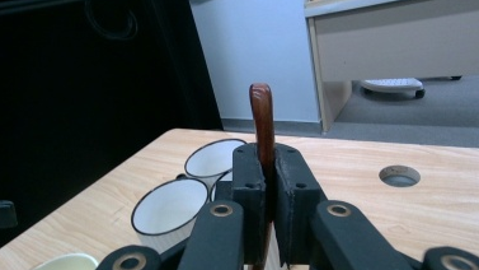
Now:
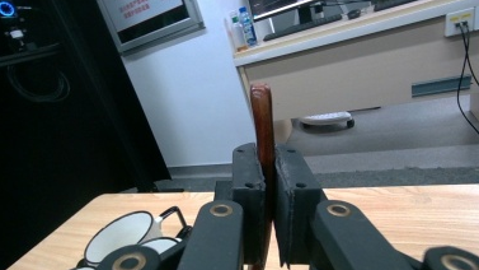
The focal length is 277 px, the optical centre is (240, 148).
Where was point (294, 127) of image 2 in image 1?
[353, 92]
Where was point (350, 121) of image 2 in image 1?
[419, 91]
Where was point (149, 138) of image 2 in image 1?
[207, 85]
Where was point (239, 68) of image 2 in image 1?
[309, 19]
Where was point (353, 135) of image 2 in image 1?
[421, 107]
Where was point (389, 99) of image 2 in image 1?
out of view
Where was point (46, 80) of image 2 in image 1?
[117, 18]
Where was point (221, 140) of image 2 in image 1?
[277, 96]
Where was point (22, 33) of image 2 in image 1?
out of view
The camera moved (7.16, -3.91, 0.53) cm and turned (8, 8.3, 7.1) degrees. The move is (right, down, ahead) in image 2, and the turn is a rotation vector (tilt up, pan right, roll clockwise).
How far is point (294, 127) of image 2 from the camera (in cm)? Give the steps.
Same point in image 1: (353, 92)
Lens distortion: small
Without the rotation = (353, 92) rotated by (-8, -8.3, -7.1) degrees = (302, 123)
Disparity in x = 302 − 294 = 8 px, too small to triangulate
Depth by eye ≈ 215.8 cm
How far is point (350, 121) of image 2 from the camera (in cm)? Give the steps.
Same point in image 1: (419, 91)
Lens distortion: small
Without the rotation = (419, 91) rotated by (-8, -8.3, -7.1) degrees = (358, 116)
Disparity in x = 358 − 350 = 8 px, too small to triangulate
Depth by eye ≈ 187.6 cm
